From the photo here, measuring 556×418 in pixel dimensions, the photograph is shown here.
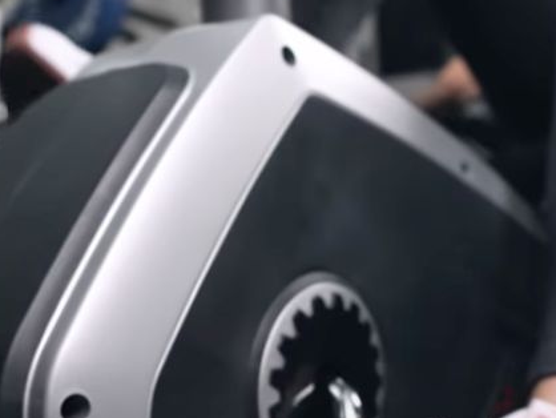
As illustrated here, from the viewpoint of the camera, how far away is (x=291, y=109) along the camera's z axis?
1.68 ft

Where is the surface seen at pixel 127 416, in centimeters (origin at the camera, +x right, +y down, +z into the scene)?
(-7, 9, 42)

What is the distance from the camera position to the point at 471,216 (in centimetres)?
63

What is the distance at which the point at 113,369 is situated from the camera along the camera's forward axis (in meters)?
0.41

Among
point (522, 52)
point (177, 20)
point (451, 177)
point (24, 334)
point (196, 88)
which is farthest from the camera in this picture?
point (177, 20)

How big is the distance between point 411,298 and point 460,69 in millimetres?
581

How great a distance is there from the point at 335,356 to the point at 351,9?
0.34m

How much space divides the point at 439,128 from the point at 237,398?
246 mm

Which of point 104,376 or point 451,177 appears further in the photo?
point 451,177

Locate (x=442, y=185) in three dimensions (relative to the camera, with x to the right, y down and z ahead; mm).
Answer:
(108, -15, 612)

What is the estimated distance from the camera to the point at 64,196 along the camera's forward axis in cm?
45

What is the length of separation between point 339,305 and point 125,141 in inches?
5.9

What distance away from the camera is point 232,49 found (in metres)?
0.50

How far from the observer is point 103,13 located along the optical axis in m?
2.70

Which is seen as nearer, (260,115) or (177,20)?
(260,115)

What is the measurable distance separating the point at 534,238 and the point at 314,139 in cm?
24

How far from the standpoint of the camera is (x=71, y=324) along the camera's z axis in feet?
1.33

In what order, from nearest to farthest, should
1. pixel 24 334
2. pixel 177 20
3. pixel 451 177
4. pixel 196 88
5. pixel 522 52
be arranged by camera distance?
pixel 24 334 → pixel 196 88 → pixel 451 177 → pixel 522 52 → pixel 177 20

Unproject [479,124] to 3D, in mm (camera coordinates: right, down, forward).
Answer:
(220, -92, 1017)

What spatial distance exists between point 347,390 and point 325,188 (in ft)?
0.37

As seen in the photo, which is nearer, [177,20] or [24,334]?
[24,334]

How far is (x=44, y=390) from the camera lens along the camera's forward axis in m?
0.39

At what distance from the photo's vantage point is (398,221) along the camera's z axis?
58 cm
